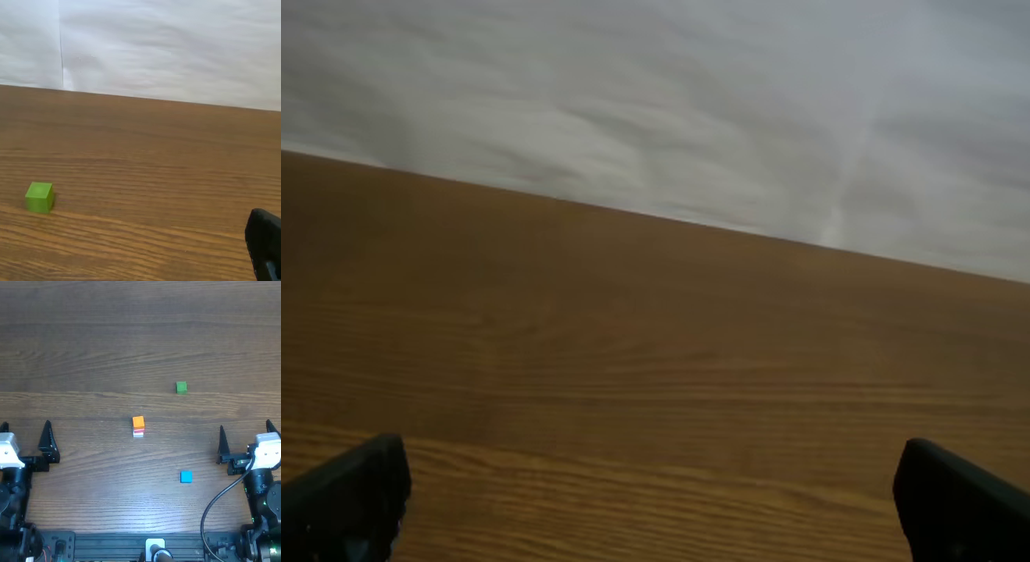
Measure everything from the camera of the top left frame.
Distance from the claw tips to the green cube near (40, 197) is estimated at 232 millimeters.
